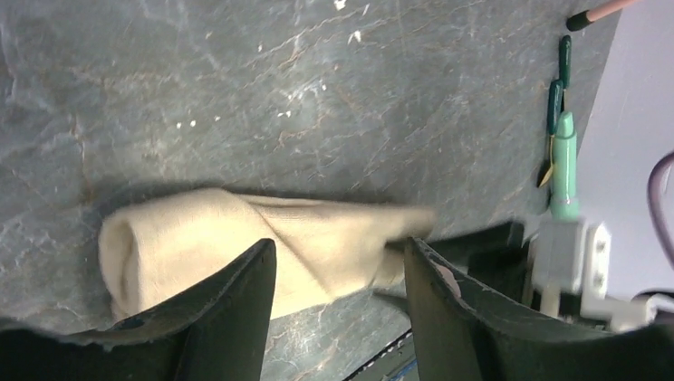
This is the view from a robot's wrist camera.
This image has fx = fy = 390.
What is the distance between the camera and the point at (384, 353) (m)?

0.444m

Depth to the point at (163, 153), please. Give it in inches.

7.9in

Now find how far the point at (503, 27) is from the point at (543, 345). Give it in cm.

40.5cm

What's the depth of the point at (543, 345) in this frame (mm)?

45mm

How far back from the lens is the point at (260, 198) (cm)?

25.0cm

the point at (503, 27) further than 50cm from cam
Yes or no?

no

